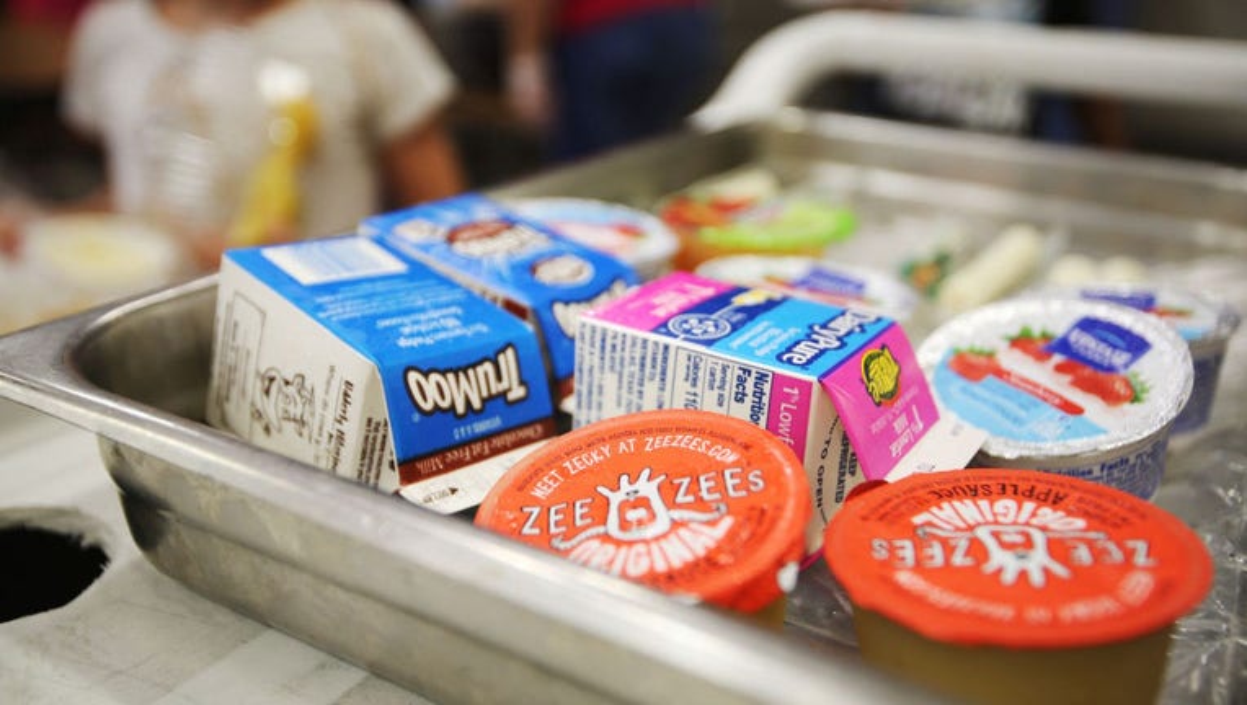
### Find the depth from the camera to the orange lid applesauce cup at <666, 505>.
About 14.3 inches from the camera.

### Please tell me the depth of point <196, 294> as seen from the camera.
Roughly 18.3 inches from the viewpoint.

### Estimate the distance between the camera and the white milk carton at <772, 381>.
About 15.5 inches from the camera.

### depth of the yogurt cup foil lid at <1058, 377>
The depth is 17.4 inches.

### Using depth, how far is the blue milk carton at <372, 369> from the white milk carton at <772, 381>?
Just about 3.7 inches.

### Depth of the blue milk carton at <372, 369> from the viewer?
15.5 inches.

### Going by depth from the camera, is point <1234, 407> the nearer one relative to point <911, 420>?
no

